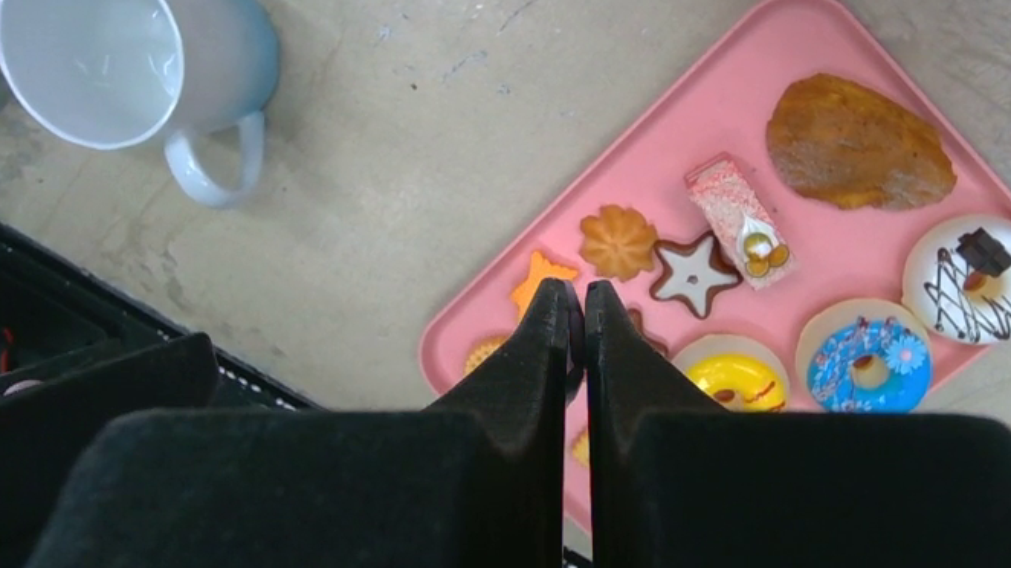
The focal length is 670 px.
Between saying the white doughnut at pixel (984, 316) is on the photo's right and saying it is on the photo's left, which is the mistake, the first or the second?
the second

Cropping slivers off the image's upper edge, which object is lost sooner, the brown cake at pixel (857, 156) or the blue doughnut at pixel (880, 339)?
the brown cake

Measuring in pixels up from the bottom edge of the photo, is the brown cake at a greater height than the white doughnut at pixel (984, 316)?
yes

